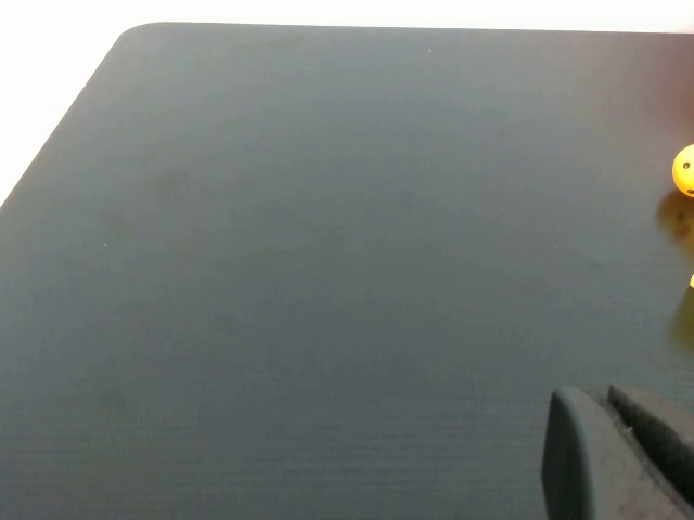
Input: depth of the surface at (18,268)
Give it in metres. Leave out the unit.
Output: 0.316
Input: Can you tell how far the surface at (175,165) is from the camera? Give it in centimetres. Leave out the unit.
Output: 38.8
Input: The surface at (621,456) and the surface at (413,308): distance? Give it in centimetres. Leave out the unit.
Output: 21.0
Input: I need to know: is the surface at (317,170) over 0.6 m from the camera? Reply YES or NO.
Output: NO
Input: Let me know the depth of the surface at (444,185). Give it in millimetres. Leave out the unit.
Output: 373
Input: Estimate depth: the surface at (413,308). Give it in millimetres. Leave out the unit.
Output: 296
